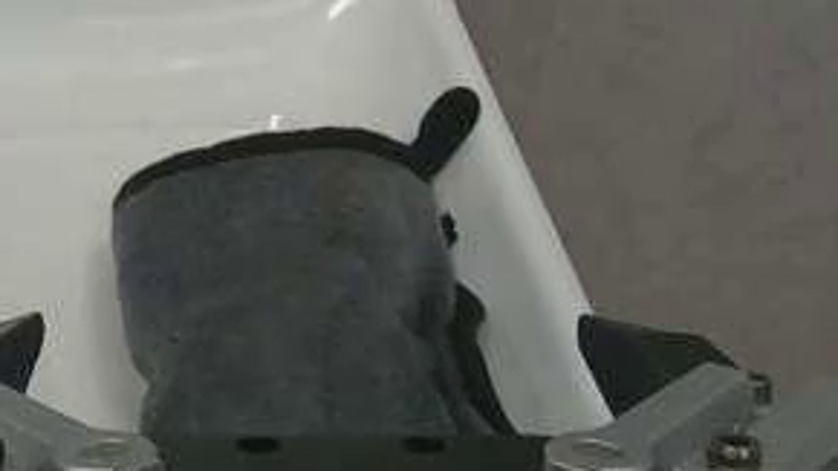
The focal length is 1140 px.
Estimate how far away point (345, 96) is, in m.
0.394
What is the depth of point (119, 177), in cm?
37.6
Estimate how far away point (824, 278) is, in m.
0.688
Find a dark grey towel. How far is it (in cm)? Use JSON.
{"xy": [287, 304], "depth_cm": 27.6}
